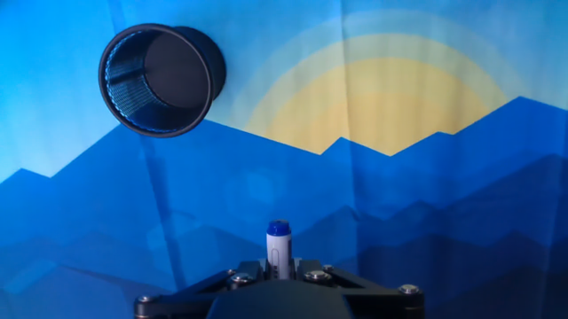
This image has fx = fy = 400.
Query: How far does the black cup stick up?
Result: about 9.7cm
